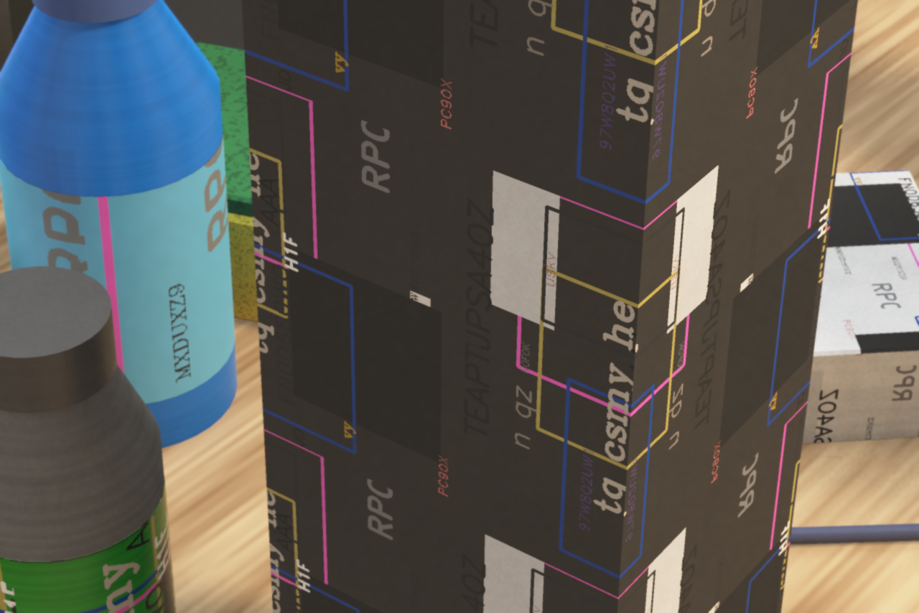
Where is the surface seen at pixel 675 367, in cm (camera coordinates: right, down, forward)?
(3.5, 1.0, 36.7)

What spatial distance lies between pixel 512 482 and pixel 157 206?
177 millimetres

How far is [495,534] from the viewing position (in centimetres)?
39.2

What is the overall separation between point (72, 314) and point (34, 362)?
15 mm

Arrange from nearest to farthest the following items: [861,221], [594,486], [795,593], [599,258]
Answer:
1. [599,258]
2. [594,486]
3. [795,593]
4. [861,221]

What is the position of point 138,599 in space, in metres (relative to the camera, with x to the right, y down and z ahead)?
(-0.065, 0.059, 0.458)

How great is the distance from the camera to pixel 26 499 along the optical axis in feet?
1.425

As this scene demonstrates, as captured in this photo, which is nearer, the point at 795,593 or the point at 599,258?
the point at 599,258

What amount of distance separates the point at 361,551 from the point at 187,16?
358mm

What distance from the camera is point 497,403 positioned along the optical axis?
376 millimetres

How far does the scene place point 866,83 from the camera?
0.725 metres

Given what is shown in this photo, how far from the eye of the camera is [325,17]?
1.170 feet

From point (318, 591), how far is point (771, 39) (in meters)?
0.145

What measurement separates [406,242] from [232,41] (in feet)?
1.212

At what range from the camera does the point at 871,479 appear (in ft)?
1.854

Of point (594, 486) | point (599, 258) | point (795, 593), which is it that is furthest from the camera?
point (795, 593)

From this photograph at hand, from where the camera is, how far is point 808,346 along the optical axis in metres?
0.415

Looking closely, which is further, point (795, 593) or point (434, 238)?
point (795, 593)

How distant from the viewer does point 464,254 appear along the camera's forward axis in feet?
1.193

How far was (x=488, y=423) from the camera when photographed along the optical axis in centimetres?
38.0

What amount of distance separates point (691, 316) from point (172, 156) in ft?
0.643

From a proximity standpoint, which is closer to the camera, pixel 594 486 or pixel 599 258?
pixel 599 258

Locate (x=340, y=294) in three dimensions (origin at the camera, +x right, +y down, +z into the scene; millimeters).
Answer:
(-20, -2, 386)
